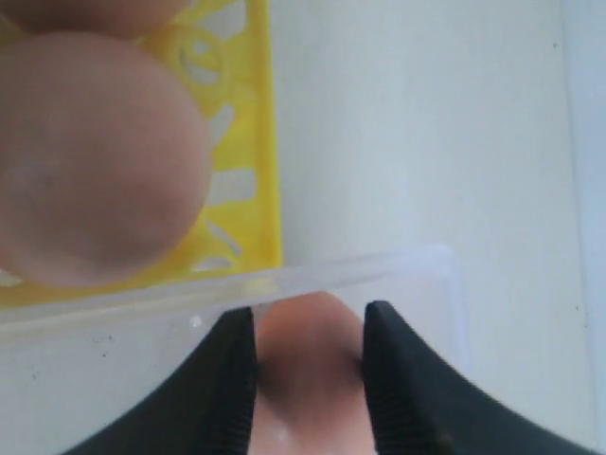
Input: What's the distance from my viewpoint to the box wall at (142, 301), in mm? Number only.
Output: 134
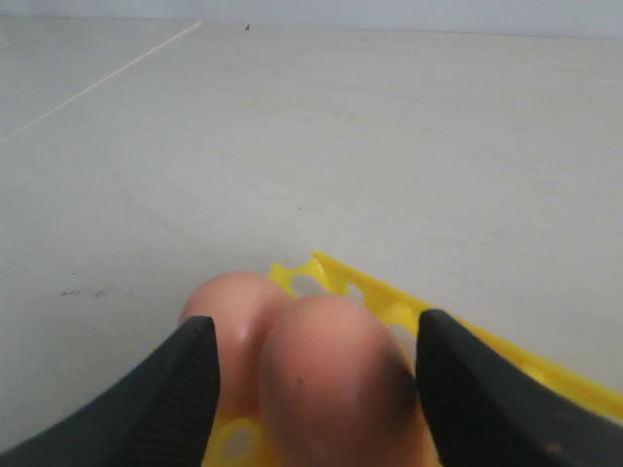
Input: What's the distance from my viewpoint to the egg at (336, 380), in mm? Number only.
Output: 106
